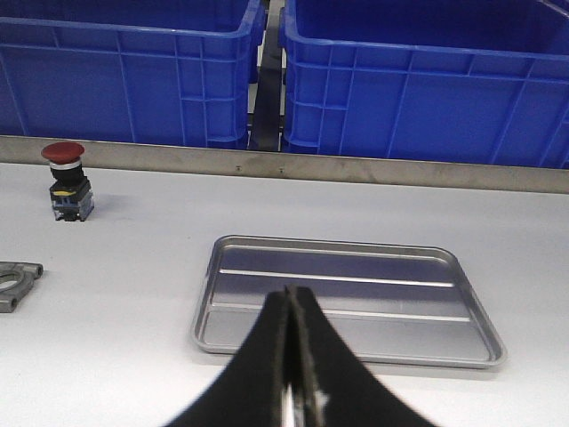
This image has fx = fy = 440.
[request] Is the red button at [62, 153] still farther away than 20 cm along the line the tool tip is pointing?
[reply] Yes
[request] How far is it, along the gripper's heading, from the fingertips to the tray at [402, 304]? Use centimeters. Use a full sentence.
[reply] Depth-wise, along the approach, the tray at [402, 304] lies in front of the fingers by 22.6 cm.
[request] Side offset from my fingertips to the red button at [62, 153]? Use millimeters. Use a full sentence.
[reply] The arm's lateral step to align the jaws with the red button at [62, 153] is 221 mm to the left.
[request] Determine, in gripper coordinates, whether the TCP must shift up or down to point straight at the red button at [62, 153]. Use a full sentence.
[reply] For pointing at the red button at [62, 153], the required vertical shift in the end effector's frame is down.
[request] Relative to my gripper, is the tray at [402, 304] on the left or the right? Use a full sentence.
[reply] In this image, the tray at [402, 304] sits on the gripper's right.
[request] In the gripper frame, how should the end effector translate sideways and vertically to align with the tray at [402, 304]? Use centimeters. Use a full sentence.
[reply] In the tool frame, pointing the fingers straight at the tray at [402, 304] calls for a shift of 9.9 cm to the right and 14.3 cm down.
